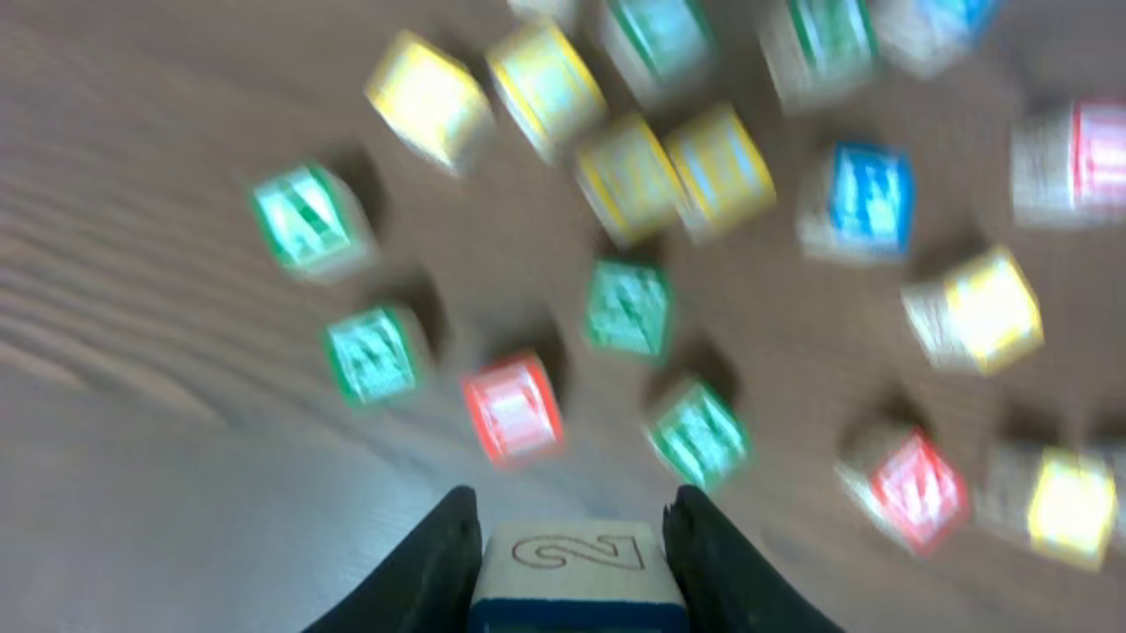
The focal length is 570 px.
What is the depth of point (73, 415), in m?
0.242
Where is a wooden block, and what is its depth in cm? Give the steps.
Pixel: (576, 577)
Opposite edges: (479, 576), (672, 576)
Size in the image = 672 − 479 = 193 px
Actual size ≈ 2.6 cm
Depth = focal length × actual size ÷ size in the image = 570 × 2.6 ÷ 193 = 7.7 cm
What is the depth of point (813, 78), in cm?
23.1
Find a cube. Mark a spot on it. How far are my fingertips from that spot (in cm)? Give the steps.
Where the fingertips would meet: pixel (562, 519), depth ≈ 9.5 cm
Cube: pixel (549, 90), depth ≈ 21.6 cm
Forward = object depth − fingertip depth = 21.6 − 9.5 = 12.1 cm
Right of the fingertips ≈ -0.6 cm
Down from the fingertips ≈ -11.9 cm
Straight-line distance = √(forward² + right² + down²) = √(12.1² + (-0.6)² + (-11.9)²) = 17.0 cm
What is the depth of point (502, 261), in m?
0.246
